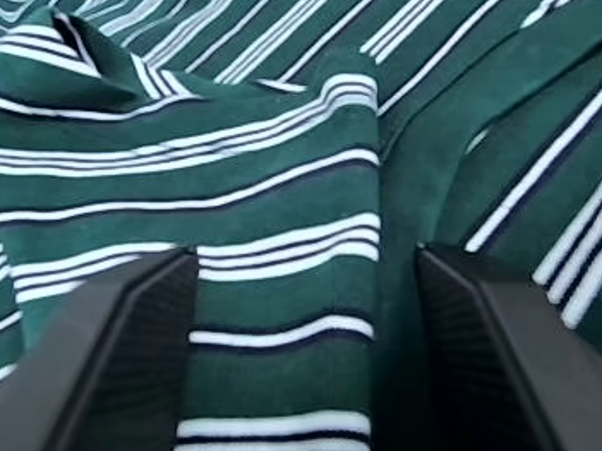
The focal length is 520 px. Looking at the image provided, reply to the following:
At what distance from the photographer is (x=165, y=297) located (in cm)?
7.8

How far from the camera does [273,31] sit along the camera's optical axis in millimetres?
164

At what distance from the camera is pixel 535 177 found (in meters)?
0.101

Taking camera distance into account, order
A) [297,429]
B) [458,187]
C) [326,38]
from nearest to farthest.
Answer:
[297,429] < [458,187] < [326,38]

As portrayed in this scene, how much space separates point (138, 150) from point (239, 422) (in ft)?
0.249

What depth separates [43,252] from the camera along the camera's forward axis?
110 mm

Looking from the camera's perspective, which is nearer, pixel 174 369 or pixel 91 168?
pixel 174 369

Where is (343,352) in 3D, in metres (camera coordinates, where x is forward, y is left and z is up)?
(0.084, -0.007, -0.021)

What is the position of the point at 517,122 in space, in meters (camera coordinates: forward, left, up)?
(0.111, -0.044, 0.021)

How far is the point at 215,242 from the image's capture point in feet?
0.352

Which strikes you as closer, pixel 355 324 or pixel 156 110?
pixel 355 324

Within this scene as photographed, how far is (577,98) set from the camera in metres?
0.109

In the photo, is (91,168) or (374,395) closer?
(374,395)

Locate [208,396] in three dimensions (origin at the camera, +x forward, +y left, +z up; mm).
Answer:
(85, 15, -29)

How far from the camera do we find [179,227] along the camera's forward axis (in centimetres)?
11.2

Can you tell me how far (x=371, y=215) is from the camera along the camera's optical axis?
0.327ft

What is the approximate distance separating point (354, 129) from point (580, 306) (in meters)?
0.056

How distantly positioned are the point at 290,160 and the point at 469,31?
73 mm

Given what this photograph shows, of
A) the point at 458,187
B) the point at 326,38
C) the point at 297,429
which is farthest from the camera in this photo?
the point at 326,38

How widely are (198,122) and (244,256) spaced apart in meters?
0.047

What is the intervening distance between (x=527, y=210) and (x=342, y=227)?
0.033 metres

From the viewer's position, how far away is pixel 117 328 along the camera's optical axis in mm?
63

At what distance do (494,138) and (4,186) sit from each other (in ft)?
0.370
